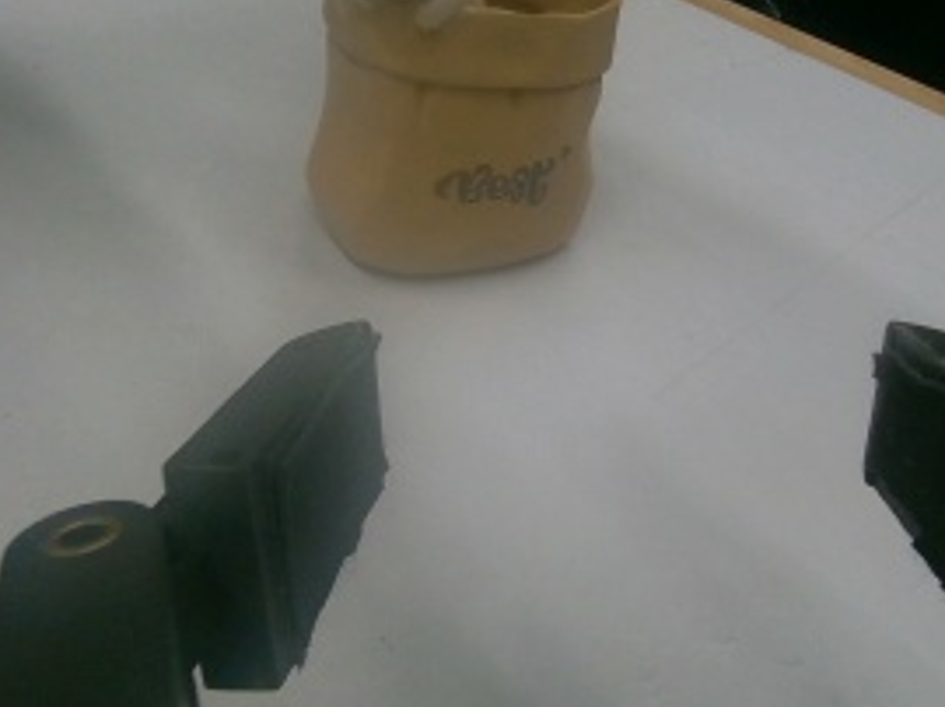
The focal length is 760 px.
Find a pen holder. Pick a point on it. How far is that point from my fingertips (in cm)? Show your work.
Where the fingertips would meet: pixel (626, 393), depth ≈ 11.2 cm
Pen holder: pixel (449, 162), depth ≈ 19.9 cm
Ahead = object depth - fingertip depth = 19.9 - 11.2 = 8.7 cm
Right of the fingertips ≈ -3.9 cm
Down from the fingertips ≈ -5.5 cm
Straight-line distance = sqrt(ahead^2 + right^2 + down^2) = sqrt(8.7^2 + (-3.9)^2 + (-5.5)^2) = 11.0 cm
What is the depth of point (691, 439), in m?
0.20
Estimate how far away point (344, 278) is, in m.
0.22
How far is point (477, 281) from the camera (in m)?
0.23
